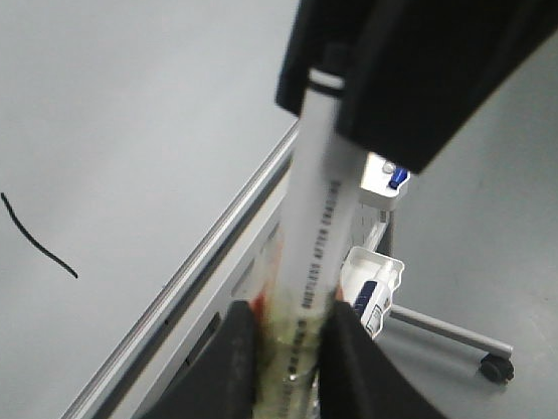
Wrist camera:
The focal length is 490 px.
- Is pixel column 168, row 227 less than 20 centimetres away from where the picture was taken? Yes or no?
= No.
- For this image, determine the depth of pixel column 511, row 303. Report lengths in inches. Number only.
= 46.2
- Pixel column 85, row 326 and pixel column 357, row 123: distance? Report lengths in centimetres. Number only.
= 23.8
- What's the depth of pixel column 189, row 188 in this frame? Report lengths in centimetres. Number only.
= 32.0
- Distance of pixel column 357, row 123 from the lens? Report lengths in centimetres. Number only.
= 8.0
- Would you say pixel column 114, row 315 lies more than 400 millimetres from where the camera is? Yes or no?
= No.
